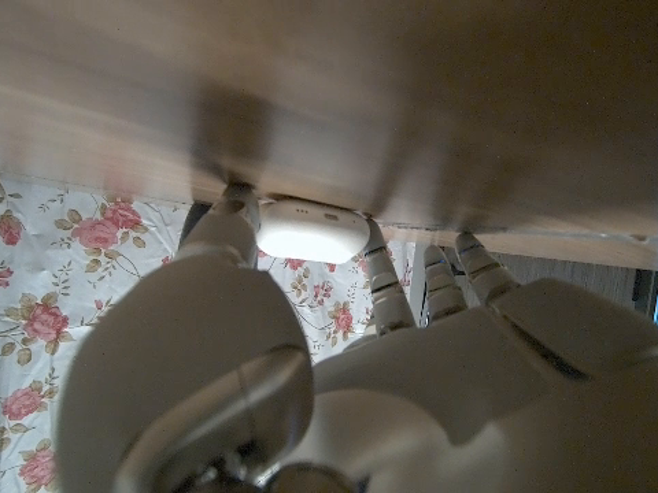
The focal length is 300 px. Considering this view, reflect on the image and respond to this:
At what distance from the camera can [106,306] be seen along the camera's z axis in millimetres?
590

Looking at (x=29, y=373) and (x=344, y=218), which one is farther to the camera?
(x=29, y=373)

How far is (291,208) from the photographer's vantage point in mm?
144

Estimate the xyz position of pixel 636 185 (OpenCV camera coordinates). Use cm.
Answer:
(5.8, -1.1, 5.3)

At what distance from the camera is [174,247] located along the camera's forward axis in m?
0.633

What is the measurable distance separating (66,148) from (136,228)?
54.9 cm

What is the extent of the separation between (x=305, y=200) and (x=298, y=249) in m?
0.023

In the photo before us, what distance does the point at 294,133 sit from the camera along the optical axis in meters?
0.059

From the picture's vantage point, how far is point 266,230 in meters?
0.146

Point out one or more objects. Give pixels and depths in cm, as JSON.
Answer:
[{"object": "case", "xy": [313, 232], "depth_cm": 14.7}]

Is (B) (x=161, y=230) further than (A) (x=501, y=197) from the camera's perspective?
Yes

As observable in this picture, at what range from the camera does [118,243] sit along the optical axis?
1.934ft

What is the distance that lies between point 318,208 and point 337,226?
12mm

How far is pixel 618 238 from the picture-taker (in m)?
0.106

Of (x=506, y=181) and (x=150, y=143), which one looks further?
(x=150, y=143)

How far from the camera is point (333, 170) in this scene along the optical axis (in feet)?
0.266

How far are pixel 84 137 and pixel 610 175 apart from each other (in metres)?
0.129

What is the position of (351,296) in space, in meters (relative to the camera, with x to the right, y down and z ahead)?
(0.064, 0.126, 0.824)
